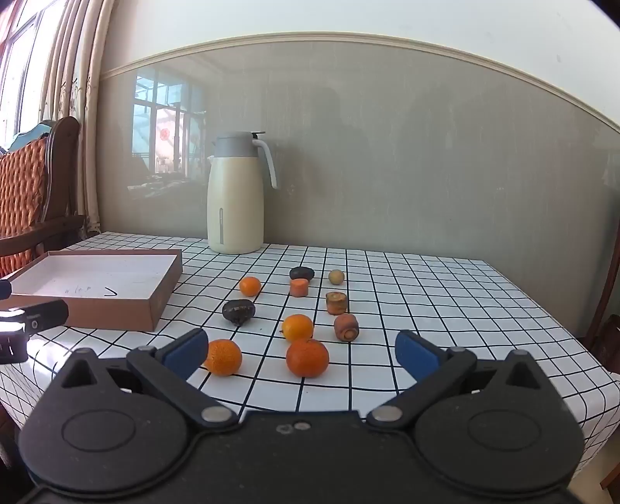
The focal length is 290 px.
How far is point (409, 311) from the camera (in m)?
0.416
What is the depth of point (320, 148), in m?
0.671
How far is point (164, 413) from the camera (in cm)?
5.2
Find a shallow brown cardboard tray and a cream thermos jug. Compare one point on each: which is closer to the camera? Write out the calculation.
Shallow brown cardboard tray: at (119, 314), depth ~ 31.0 cm
Cream thermos jug: at (235, 202), depth ~ 59.7 cm
Depths: 31.0 < 59.7
Closer to the camera: shallow brown cardboard tray
